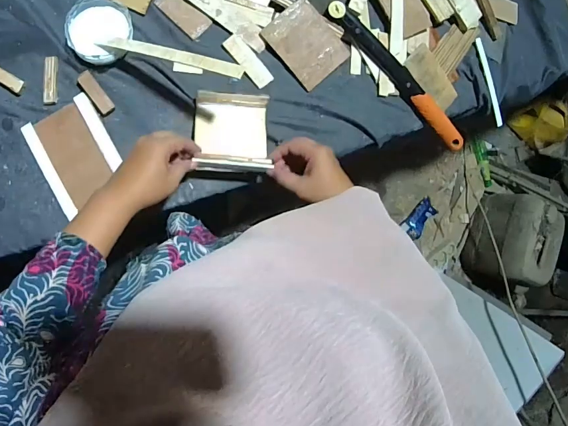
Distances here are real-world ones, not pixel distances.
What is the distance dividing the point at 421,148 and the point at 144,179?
4.107 ft

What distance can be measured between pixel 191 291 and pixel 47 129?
0.37 meters

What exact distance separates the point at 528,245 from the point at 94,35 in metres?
1.40

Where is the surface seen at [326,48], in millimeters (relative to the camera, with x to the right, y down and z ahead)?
(71, -236, 563)

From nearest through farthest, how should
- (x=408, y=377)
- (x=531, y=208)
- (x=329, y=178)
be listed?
(x=408, y=377) < (x=329, y=178) < (x=531, y=208)

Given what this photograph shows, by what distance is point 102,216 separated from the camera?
38.0cm

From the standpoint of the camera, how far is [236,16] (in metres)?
0.53

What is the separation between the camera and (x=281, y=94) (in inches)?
22.30

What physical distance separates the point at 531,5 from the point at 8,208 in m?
1.04

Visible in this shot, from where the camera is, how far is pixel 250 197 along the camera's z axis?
4.358 feet

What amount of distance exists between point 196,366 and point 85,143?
15.09 inches

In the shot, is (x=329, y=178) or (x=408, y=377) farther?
(x=329, y=178)

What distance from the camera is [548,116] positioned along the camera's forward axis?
1.40 meters

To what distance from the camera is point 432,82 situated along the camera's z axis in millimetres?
618

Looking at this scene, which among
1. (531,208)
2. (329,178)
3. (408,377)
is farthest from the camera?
(531,208)

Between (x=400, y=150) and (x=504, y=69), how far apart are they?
0.73 meters

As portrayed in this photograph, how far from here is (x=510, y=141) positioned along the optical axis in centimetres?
162.6

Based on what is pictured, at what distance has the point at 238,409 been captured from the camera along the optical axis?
0.21 meters

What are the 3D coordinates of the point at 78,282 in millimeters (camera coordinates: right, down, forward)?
(-192, 71, 350)

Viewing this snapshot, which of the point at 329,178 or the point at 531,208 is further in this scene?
the point at 531,208

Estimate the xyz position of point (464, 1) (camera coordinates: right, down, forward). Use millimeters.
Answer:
(351, -353, 613)

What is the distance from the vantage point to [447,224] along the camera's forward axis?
60.05 inches
